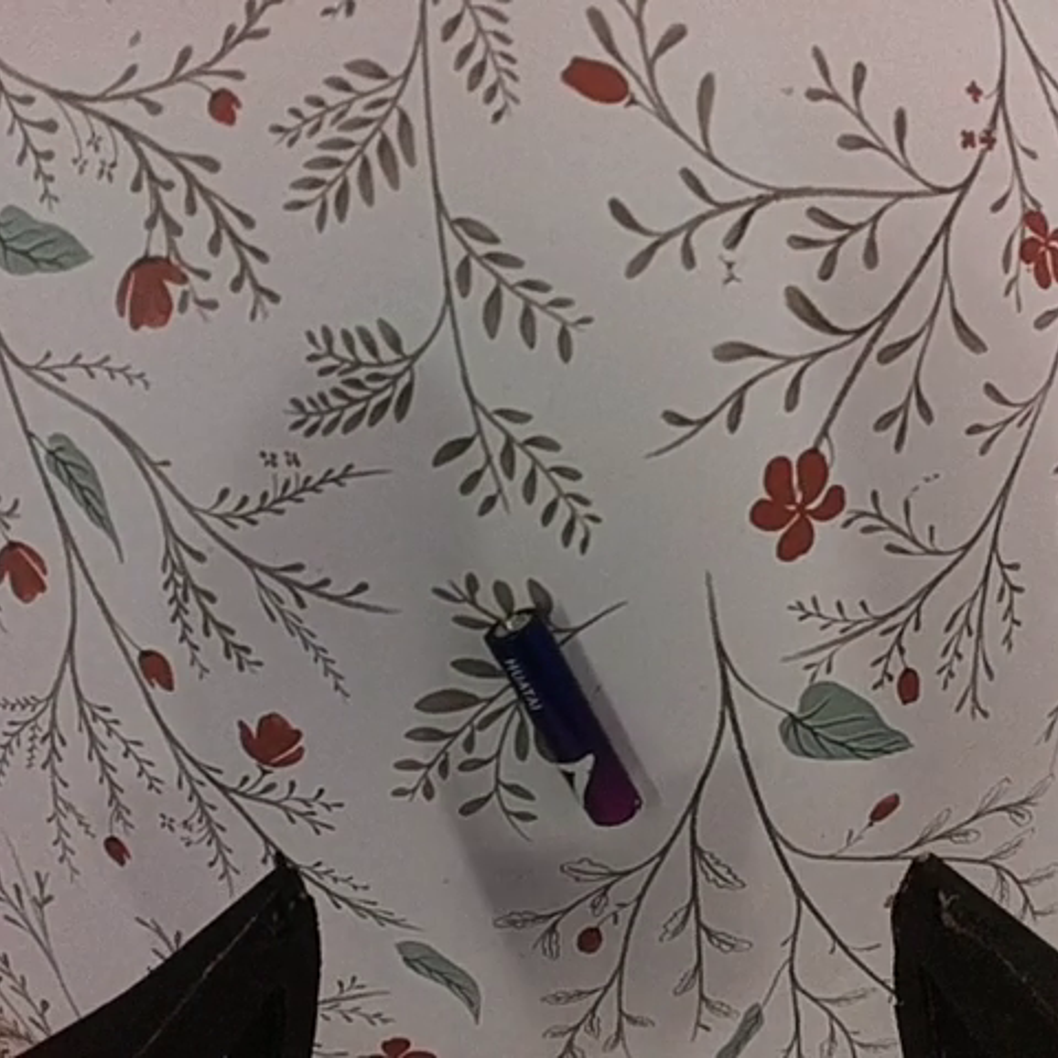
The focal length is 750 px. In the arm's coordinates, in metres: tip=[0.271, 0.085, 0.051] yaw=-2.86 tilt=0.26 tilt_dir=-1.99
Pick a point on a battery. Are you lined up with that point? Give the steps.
Battery: at (525, 644)
Where the gripper would land: (569, 783)
Error right in the image ≈ -0.006 m
Error up in the image ≈ 0.027 m
Image right, in the arm's axes = (cos(yaw), sin(yaw)) = (cos(-2.86), sin(-2.86)) = (-0.961, -0.278)
Image up, in the arm's axes = (-sin(yaw), cos(yaw)) = (0.278, -0.961)
Move = error right * image right + error up * image up = -0.006 * (-0.961, -0.278) + 0.027 * (0.278, -0.961) = (0.013, -0.024) m
New position = tip + move = (0.271, 0.085) + (0.013, -0.024) = (0.284, 0.061) m
Length of the move = sqrt(0.013^2 + (-0.024)^2) = 0.027 m
Lined up (within 0.02 m)? 0.027 >= 0.02, so no
